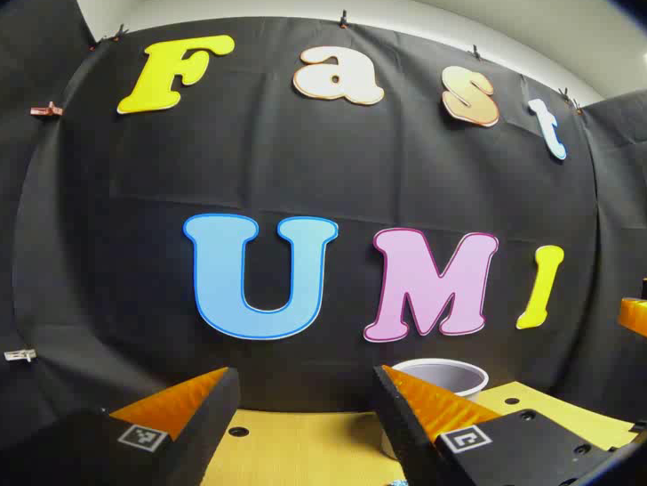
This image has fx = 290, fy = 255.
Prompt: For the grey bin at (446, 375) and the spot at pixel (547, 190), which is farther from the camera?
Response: the spot at pixel (547, 190)

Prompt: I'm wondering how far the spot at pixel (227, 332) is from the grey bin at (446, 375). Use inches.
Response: 20.4 in

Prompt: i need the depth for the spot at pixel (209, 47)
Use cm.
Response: 54.1 cm

